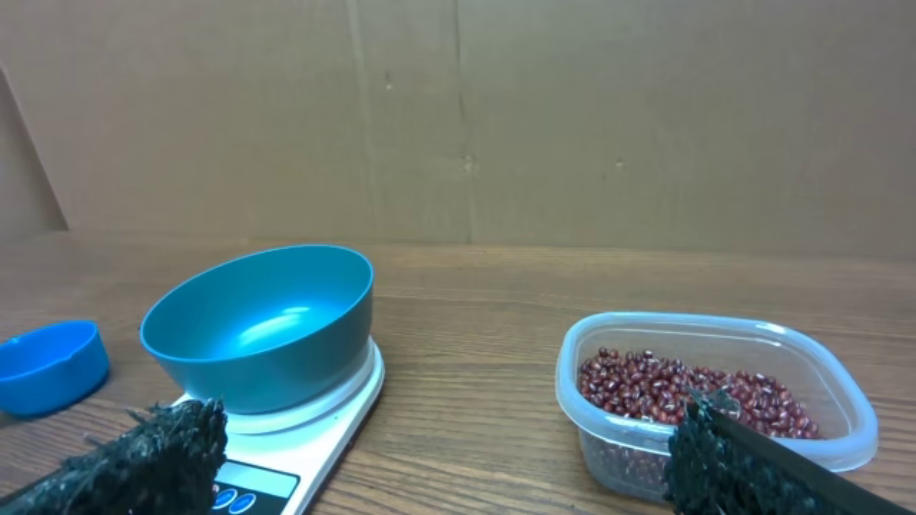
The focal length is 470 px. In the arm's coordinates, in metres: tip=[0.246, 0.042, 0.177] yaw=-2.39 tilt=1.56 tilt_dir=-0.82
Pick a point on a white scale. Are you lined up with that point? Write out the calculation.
White scale: pixel (288, 444)
Going straight down, the gripper lands: below the image
Offset right in the image ≈ -0.127 m
Offset up in the image ≈ 0.160 m
Image right, in the arm's axes = (cos(yaw), sin(yaw)) = (cos(-2.39), sin(-2.39)) = (-0.731, -0.683)
Image up, in the arm's axes = (-sin(yaw), cos(yaw)) = (0.683, -0.731)
Move = offset right × image right + offset up × image up = -0.127 × (-0.731, -0.683) + 0.160 × (0.683, -0.731) = (0.202, -0.030) m
New position = tip + move = (0.246, 0.042) + (0.202, -0.030) = (0.448, 0.012) m
Length of the move = √(0.202² + (-0.030)²) = 0.204 m
Lined up (within 0.02 m)? 0.204 ≥ 0.02, so no
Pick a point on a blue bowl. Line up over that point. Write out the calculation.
Blue bowl: pixel (255, 334)
Going straight down, the gripper lands: below the image
Offset right in the image ≈ -0.189 m
Offset up in the image ≈ 0.270 m
Image right, in the arm's axes = (cos(yaw), sin(yaw)) = (cos(-2.39), sin(-2.39)) = (-0.731, -0.683)
Image up, in the arm's axes = (-sin(yaw), cos(yaw)) = (0.683, -0.731)
Move = offset right × image right + offset up × image up = -0.189 × (-0.731, -0.683) + 0.270 × (0.683, -0.731) = (0.323, -0.068) m
New position = tip + move = (0.246, 0.042) + (0.323, -0.068) = (0.569, -0.026) m
Length of the move = √(0.323² + (-0.068)²) = 0.330 m
Lined up to begin with (within 0.02 m)? 0.330 ≥ 0.02, so no
